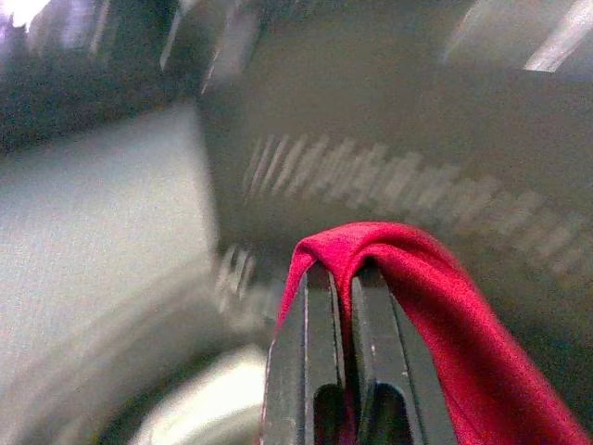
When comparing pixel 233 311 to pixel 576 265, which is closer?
pixel 576 265

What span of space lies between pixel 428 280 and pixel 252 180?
277mm

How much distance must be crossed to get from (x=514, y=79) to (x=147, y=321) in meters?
0.415

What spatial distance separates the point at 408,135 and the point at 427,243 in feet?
0.424

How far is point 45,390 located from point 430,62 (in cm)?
43.6

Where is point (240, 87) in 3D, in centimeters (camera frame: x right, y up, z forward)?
(-4.6, 10.7, 30.5)

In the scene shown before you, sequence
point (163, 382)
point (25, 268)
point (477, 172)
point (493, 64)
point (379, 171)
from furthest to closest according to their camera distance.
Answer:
point (163, 382) → point (25, 268) → point (379, 171) → point (477, 172) → point (493, 64)

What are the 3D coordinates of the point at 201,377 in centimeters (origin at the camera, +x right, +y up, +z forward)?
(-12.0, -19.9, 46.5)

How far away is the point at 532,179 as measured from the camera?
0.569ft

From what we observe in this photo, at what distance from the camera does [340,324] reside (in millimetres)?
77

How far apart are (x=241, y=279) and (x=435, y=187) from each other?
267mm

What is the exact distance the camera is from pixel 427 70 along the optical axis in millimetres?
187

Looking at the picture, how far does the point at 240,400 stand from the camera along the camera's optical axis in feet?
1.480

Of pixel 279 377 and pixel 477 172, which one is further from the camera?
pixel 477 172

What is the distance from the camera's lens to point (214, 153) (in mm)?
379

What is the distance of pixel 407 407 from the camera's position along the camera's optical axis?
0.205 feet

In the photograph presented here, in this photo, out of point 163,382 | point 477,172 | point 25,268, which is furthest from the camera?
point 163,382

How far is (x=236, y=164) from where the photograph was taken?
36.1 centimetres

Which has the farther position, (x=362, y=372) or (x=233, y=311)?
(x=233, y=311)

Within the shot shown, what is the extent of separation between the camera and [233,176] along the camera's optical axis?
1.227 ft

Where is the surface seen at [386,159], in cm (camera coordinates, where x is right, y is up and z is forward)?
(5.5, 3.6, 23.2)

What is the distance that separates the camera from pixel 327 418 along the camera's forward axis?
2.62 inches

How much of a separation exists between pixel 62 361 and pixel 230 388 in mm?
187
